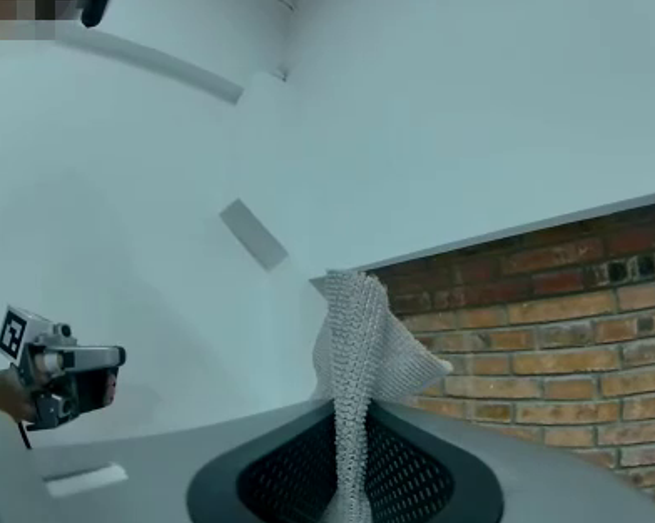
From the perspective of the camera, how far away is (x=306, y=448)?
69 millimetres

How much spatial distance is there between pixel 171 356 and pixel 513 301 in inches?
33.25

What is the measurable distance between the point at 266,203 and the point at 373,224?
1.085 feet

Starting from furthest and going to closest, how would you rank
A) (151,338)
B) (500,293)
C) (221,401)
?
(221,401) > (151,338) > (500,293)

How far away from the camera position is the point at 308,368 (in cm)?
68.6

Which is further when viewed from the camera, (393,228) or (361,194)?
(361,194)

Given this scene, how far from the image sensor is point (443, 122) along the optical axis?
479 mm

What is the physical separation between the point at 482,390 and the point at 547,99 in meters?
0.641

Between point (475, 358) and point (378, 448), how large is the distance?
574 millimetres

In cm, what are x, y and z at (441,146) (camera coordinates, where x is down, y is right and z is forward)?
(-25.1, 23.8, 48.0)

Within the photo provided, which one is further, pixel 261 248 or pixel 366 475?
pixel 261 248

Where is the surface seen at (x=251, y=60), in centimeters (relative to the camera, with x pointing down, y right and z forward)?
(-81.3, -32.4, 87.4)

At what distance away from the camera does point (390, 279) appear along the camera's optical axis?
28.27 inches

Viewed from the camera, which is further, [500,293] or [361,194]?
[361,194]

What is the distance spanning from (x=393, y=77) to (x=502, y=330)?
703 millimetres

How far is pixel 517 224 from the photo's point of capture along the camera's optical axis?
0.363m

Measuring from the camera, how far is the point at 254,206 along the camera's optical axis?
0.700 meters

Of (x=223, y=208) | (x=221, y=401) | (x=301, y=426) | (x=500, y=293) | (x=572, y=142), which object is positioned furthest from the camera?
(x=223, y=208)

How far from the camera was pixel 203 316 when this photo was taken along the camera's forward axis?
0.666 metres

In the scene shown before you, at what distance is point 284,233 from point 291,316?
9.73 inches

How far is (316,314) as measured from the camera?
752mm

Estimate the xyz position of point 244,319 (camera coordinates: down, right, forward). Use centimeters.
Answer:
(17.6, -25.5, 74.6)

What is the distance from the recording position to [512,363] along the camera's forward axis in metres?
0.445
